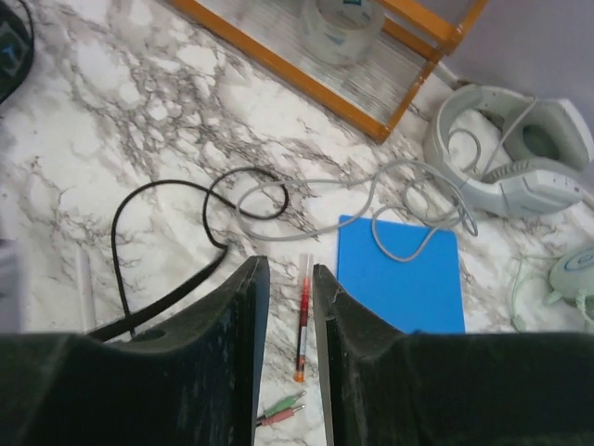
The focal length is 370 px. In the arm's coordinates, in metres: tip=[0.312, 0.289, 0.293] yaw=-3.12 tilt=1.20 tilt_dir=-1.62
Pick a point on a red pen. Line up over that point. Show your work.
Red pen: at (302, 372)
Going straight down, the gripper lands at: (249, 322)
Gap right in the image ~ 0.060 m
Gap up in the image ~ -0.053 m
Image right, in the arm's axes = (cos(yaw), sin(yaw)) = (cos(-3.12), sin(-3.12)) = (-1.000, -0.022)
Image up, in the arm's axes = (-sin(yaw), cos(yaw)) = (0.022, -1.000)
Move = gap right * image right + gap up * image up = 0.060 * (-1.000, -0.022) + (-0.053) * (0.022, -1.000) = (-0.061, 0.052) m
Target = tip + move = (0.312, 0.289) + (-0.061, 0.052) = (0.251, 0.341) m
Length of the move = sqrt((-0.061)**2 + 0.052**2) = 0.080 m
Already lined up (within 0.02 m)? 0.080 >= 0.02, so no
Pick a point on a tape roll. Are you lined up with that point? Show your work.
Tape roll: at (339, 28)
Going straight down, the gripper lands at: (249, 322)
Gap right in the image ~ 0.099 m
Gap up in the image ~ 0.364 m
Image right, in the arm's axes = (cos(yaw), sin(yaw)) = (cos(-3.12), sin(-3.12)) = (-1.000, -0.022)
Image up, in the arm's axes = (-sin(yaw), cos(yaw)) = (0.022, -1.000)
Move = gap right * image right + gap up * image up = 0.099 * (-1.000, -0.022) + 0.364 * (0.022, -1.000) = (-0.091, -0.366) m
Target = tip + move = (0.312, 0.289) + (-0.091, -0.366) = (0.221, -0.077) m
Length of the move = sqrt((-0.091)**2 + (-0.366)**2) = 0.377 m
Lined up (within 0.02 m)? 0.377 >= 0.02, so no
